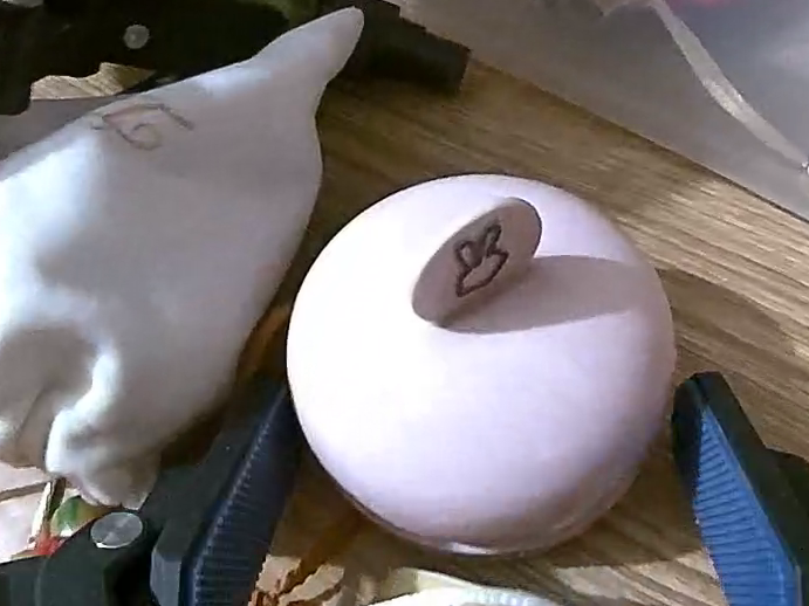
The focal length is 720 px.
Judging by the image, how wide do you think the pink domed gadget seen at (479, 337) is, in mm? approx. 56 mm
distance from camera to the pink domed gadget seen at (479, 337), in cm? approx. 9.4 cm
